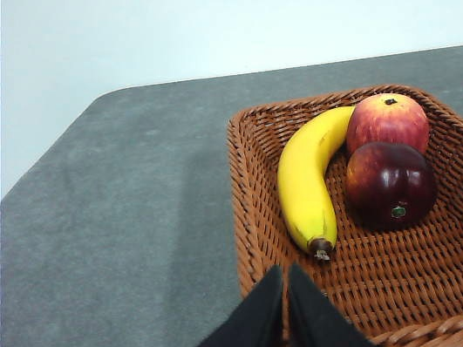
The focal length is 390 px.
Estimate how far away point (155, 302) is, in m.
0.272
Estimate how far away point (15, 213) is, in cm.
38.1
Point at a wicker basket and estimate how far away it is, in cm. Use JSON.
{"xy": [262, 234], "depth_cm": 24.2}
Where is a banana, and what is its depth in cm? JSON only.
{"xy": [305, 181], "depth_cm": 29.1}
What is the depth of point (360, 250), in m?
0.286
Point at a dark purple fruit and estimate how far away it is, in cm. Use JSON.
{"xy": [391, 183], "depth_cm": 27.0}
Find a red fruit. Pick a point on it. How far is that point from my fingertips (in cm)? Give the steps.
Where the fingertips would meet: at (288, 276), depth ≈ 12.3 cm
Red fruit: at (388, 122), depth ≈ 31.5 cm
Forward = object depth - fingertip depth = 31.5 - 12.3 = 19.2 cm
Right of the fingertips ≈ 8.1 cm
Down from the fingertips ≈ -7.6 cm
Total distance = √(forward² + right² + down²) = √(19.2² + 8.1² + (-7.6)²) = 22.2 cm
